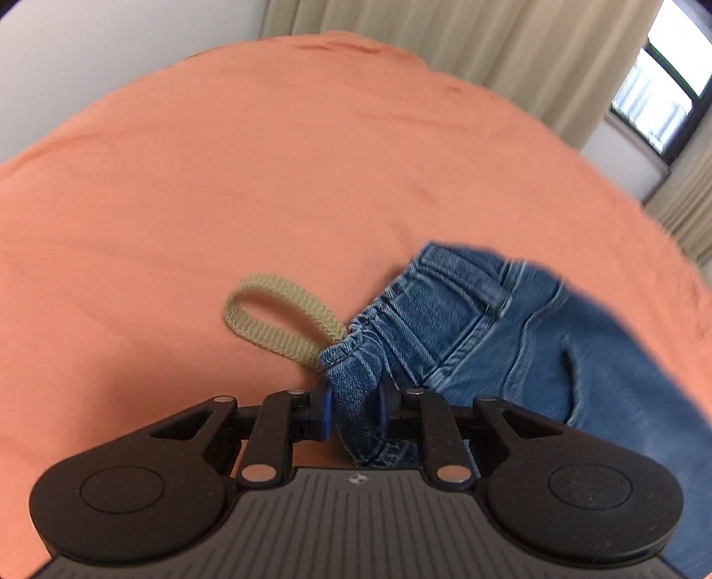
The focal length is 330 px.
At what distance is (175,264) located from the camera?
15.2 cm

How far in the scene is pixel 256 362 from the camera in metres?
0.140

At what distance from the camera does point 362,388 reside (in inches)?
5.12

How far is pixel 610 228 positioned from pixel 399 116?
37.9cm

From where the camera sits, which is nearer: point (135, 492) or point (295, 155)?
point (135, 492)

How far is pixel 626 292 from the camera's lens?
1.046ft

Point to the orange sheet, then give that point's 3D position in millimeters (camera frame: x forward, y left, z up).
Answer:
[223,178], at (196, 83, 77)

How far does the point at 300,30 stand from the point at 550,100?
34.37 inches

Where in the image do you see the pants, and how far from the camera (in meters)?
(445, 321), 0.158 meters

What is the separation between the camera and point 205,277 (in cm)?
15.4

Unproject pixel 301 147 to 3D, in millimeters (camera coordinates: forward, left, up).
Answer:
(242, 39, 118)

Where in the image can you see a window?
[659, 103]

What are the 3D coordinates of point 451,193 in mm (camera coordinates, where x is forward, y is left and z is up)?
(277, -87, 93)

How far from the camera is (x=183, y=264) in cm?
15.4

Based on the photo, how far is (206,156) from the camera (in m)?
0.202

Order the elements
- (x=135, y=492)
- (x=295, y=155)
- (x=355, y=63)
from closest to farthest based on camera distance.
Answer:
(x=135, y=492)
(x=295, y=155)
(x=355, y=63)

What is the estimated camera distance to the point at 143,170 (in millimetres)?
178

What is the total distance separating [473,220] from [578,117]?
1086 millimetres

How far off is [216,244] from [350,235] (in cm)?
8.1

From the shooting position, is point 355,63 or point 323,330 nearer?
point 323,330
